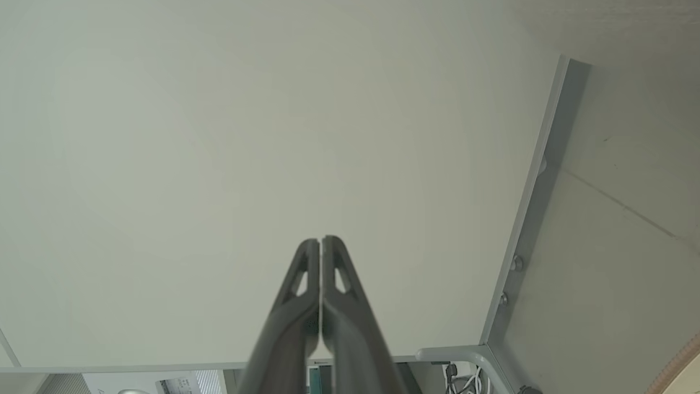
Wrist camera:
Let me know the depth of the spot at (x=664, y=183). 0.549 m
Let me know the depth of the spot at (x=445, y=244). 0.784 m
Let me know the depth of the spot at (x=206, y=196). 0.661 m
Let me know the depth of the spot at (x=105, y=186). 0.613 m
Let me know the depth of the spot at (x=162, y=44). 0.551 m
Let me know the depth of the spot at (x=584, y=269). 0.695 m
